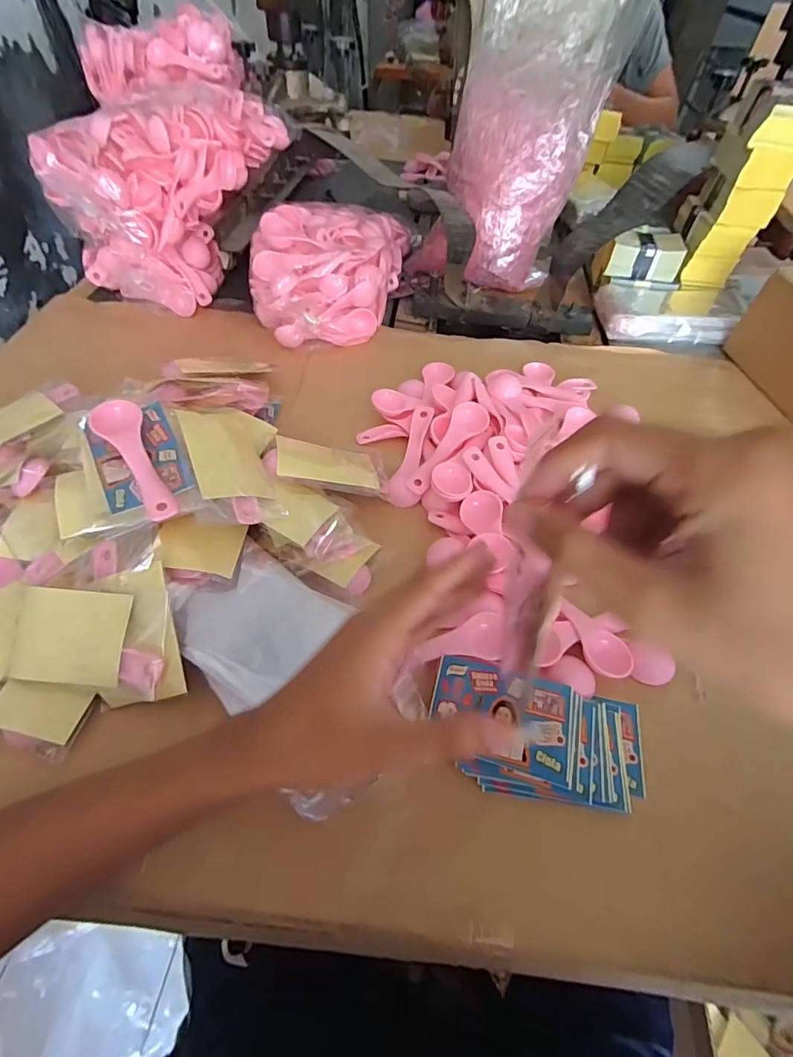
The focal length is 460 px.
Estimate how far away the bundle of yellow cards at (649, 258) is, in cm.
64.7
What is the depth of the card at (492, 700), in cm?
30.6
